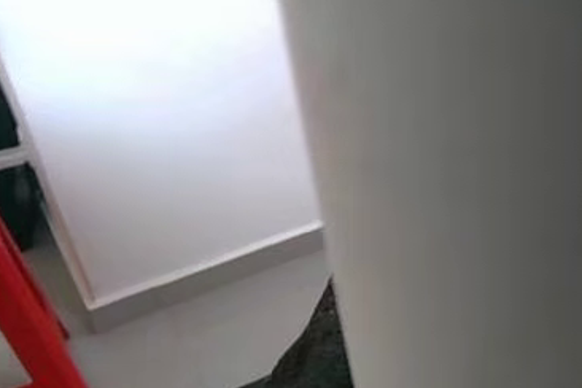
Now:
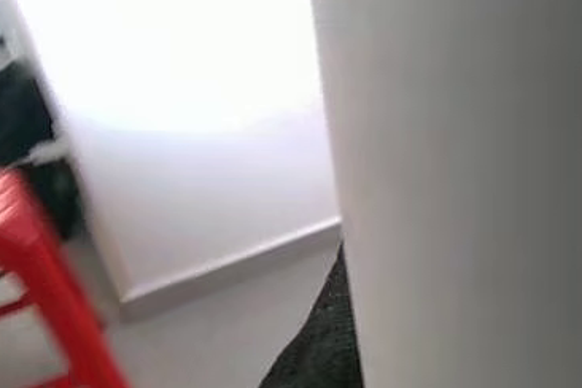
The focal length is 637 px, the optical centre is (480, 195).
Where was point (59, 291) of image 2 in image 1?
[23, 300]
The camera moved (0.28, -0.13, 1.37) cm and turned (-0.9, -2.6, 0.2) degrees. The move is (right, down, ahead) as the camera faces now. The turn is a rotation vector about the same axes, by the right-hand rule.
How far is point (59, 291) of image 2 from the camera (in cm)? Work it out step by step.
Same point in image 1: (23, 300)
Lens distortion: too large to triangulate
Depth by eye ~ 95.4 cm
